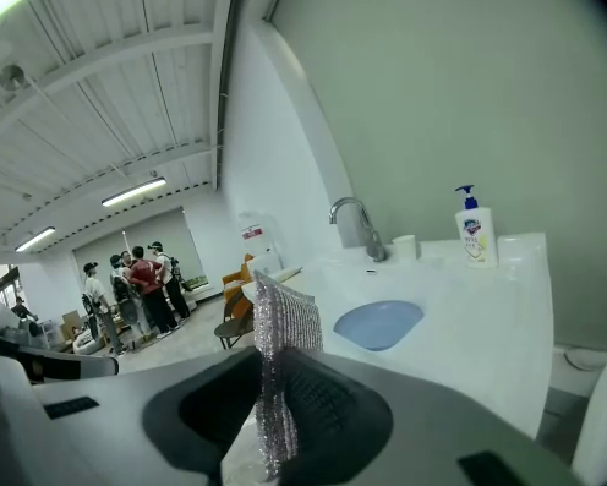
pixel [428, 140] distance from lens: 570 millimeters
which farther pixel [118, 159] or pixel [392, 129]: pixel [118, 159]
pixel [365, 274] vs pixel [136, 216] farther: pixel [136, 216]
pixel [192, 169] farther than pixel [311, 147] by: 2146 millimeters
